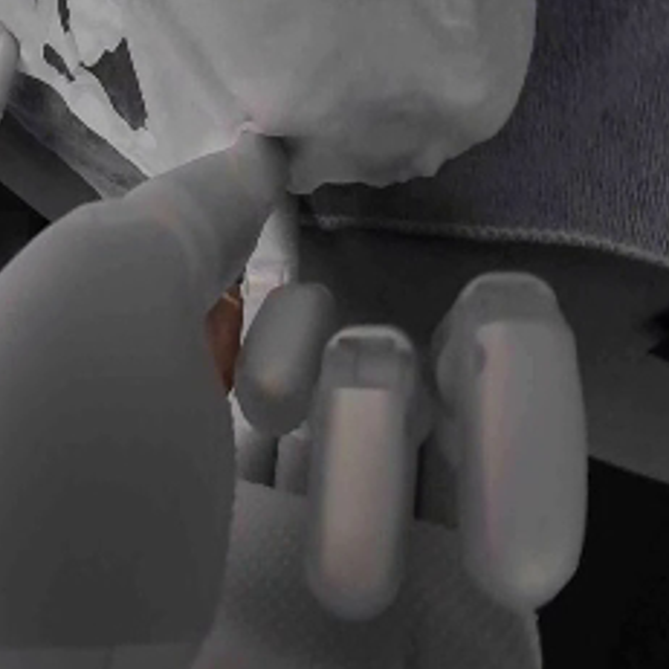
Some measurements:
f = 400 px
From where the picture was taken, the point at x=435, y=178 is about 0.102 metres away.
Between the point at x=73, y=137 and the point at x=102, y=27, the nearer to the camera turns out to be the point at x=102, y=27.
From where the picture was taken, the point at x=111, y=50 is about 0.099 metres away.
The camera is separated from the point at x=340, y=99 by 0.090 metres.
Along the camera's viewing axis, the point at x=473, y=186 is 0.098 metres out.
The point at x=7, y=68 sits 0.109 metres from the camera.
